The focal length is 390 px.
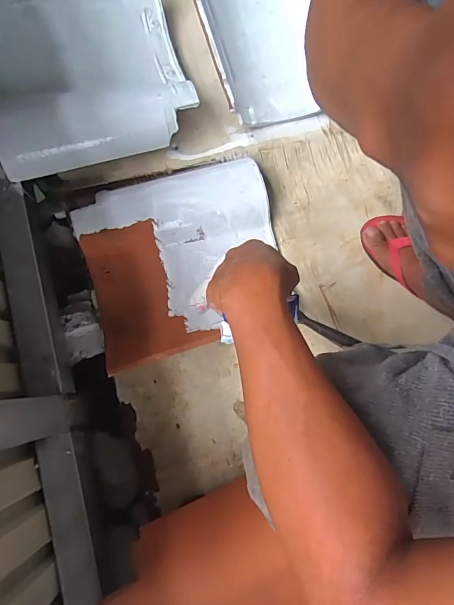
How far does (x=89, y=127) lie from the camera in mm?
610

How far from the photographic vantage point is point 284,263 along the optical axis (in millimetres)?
371

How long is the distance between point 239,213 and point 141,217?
16.4 cm

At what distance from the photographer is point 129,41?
676 mm

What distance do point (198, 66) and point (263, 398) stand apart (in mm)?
688

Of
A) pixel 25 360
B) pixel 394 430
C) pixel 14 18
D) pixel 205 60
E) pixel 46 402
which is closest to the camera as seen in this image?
pixel 394 430

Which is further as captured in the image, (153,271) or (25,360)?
(153,271)

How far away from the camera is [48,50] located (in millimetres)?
646

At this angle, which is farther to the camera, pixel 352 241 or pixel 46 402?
pixel 352 241

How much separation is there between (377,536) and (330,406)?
7.9 centimetres

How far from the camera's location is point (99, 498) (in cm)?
58.7

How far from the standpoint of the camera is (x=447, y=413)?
0.313 m

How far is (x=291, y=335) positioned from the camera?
0.297 m

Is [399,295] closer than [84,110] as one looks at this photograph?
No

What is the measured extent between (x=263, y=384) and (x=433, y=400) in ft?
0.497

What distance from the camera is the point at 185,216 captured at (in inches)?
25.50

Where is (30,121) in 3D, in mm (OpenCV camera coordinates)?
(-311, -288, 623)

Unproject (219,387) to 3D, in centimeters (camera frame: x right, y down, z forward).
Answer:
(-1.2, 14.1, 65.1)

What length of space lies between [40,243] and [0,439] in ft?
1.352

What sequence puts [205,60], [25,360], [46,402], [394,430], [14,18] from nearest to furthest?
[394,430], [46,402], [25,360], [14,18], [205,60]

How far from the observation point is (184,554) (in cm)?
49.2

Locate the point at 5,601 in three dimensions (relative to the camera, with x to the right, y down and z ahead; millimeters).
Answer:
(-229, 310, 419)

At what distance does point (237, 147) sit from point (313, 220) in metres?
0.197
